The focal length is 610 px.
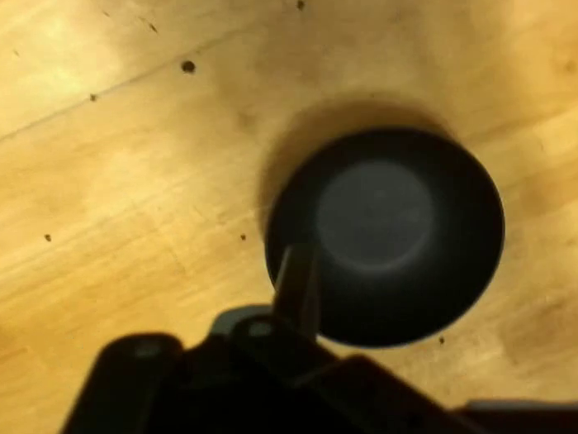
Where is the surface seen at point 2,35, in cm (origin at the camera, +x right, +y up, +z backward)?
(-19.7, 12.6, -46.2)

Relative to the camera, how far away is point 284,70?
464 millimetres

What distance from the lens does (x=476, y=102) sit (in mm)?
467

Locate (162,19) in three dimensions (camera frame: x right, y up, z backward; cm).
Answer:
(-8.8, 14.0, -45.6)

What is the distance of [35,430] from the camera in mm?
555

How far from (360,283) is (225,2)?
238mm

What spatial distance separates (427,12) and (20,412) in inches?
18.53

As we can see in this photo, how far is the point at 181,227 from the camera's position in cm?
50.0

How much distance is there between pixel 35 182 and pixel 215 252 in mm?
142

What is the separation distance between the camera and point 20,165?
1.601 feet

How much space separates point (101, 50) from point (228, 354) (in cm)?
39.8

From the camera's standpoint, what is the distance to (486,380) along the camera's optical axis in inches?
21.23

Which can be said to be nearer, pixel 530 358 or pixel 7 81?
pixel 7 81

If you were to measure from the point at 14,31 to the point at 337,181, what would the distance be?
0.25 m

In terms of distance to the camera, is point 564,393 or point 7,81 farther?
point 564,393

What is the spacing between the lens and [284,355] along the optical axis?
0.346ft

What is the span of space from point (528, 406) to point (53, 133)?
0.45 meters

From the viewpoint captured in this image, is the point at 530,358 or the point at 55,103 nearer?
the point at 55,103

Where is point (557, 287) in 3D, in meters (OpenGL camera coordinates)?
(0.239, -0.063, -0.512)

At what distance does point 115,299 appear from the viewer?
0.52 metres

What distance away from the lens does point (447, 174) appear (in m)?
0.46
